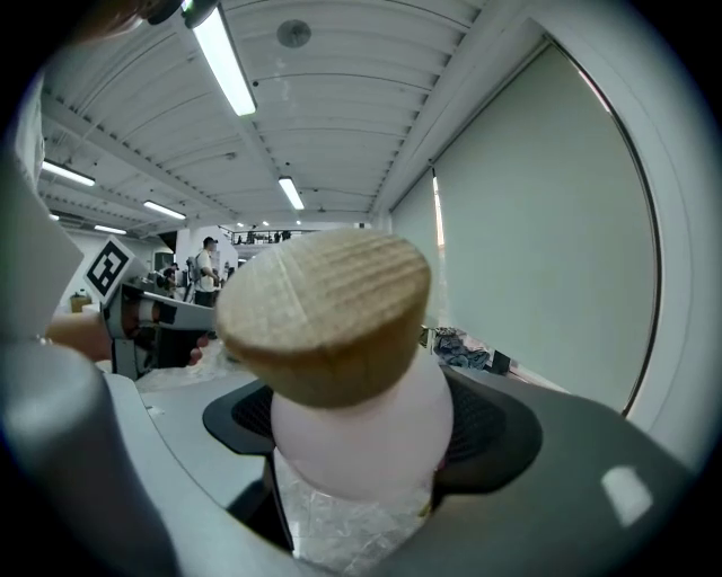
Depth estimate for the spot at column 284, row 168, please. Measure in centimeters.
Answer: I'd say 233.3 centimeters.
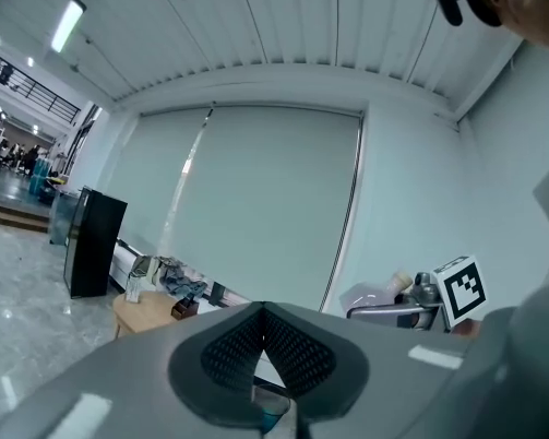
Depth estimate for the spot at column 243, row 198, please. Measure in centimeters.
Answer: I'd say 149.6 centimeters.
